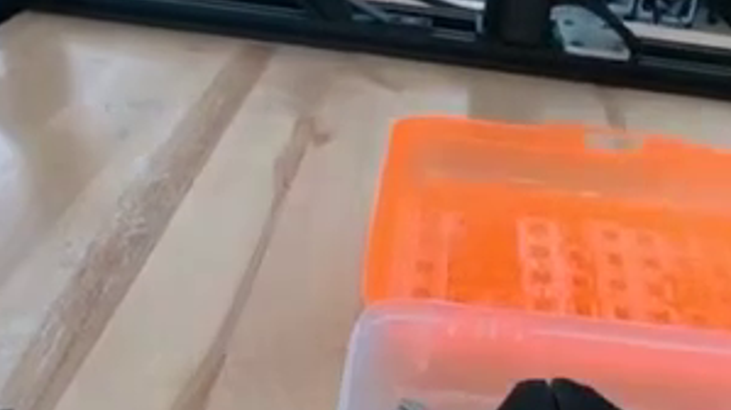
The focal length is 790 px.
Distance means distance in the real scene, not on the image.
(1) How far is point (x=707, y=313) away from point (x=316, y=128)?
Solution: 24.6 centimeters
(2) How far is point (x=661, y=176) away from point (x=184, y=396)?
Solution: 24.9 centimeters
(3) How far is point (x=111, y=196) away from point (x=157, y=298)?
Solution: 8.4 centimeters
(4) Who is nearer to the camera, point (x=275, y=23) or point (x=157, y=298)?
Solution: point (x=157, y=298)
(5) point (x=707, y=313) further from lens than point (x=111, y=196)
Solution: nope
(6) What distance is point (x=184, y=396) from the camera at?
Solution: 27.4 centimeters
